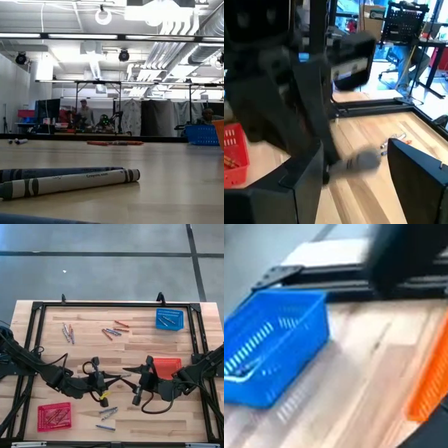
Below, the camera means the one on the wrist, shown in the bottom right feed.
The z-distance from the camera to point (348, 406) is 0.525 metres.
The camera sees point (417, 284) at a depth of 0.629 metres.
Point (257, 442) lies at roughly 0.536 metres from the camera.
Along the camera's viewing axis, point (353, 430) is 0.494 metres out.
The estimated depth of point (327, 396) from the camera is 0.551 metres.
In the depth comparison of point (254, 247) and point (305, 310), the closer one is point (305, 310).
